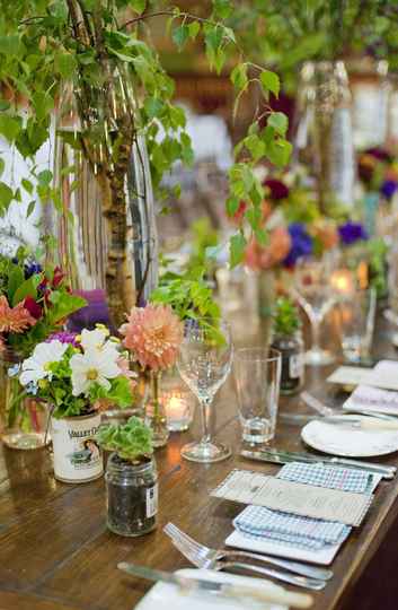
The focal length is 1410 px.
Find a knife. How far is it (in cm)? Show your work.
Location: (223, 589)
Opposite edges: (117, 566), (311, 602)
Span in pixels = √((311 − 117)² + (602 − 566)²) = 197 px
Physical span ≈ 21.2 cm
Depth = focal length × physical span / span in pixels = 1410 × 21.2 / 197 = 151.7 cm
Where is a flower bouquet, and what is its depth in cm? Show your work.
Location: (78, 394)
Opposite edges: (74, 481), (85, 329)
Span in pixels = √((85 − 74)² + (481 − 329)²) = 152 px
Physical span ≈ 19.7 cm
Depth = focal length × physical span / span in pixels = 1410 × 19.7 / 152 = 182.7 cm
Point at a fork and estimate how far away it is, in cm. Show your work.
Location: (218, 564)
Opposite edges: (164, 530), (330, 577)
Span in pixels = √((330 − 164)² + (577 − 530)²) = 173 px
Physical span ≈ 20.2 cm
Depth = focal length × physical span / span in pixels = 1410 × 20.2 / 173 = 164.6 cm
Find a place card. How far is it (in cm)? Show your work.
Location: (293, 497)
Opposite edges: (220, 484), (366, 510)
Span in pixels = √((366 − 220)² + (510 − 484)²) = 148 px
Physical span ≈ 18.5 cm
Depth = focal length × physical span / span in pixels = 1410 × 18.5 / 148 = 176.2 cm
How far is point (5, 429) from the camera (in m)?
2.018
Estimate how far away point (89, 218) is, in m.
2.019
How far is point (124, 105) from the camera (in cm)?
198.0
